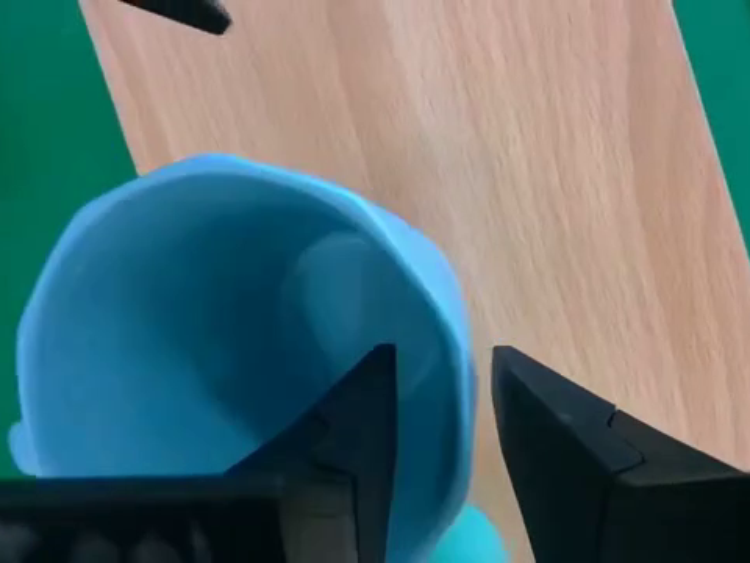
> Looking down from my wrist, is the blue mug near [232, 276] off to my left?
Yes.
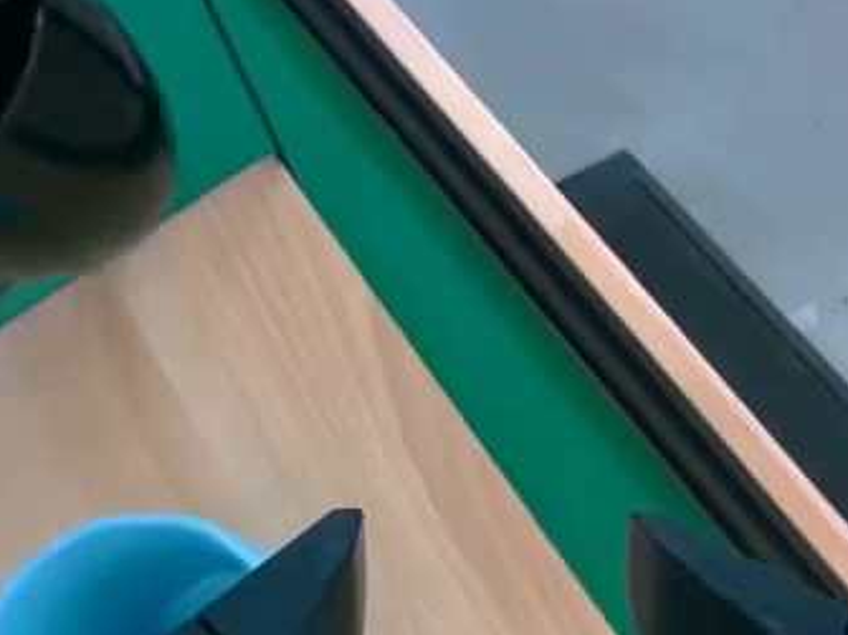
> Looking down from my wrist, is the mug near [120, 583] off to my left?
Yes.
